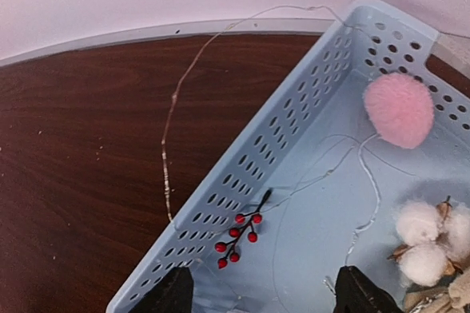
Tell me the sideways offset of the red berry sprig at (228, 248) relative to the end effector. Answer in centimeters.
Left: 2.8cm

From the wrist camera view, how far is the pink ball at (398, 104) from the fingertips? Answer in centimeters.
Approximately 15.5cm

Still short of the pale-blue perforated plastic basket at (308, 132) after the jaws advance 30cm straight ahead?
Nope

What lateral correction lines the TCP up with the pale-blue perforated plastic basket at (308, 132)? Answer in centimeters.
Right: 3.9cm

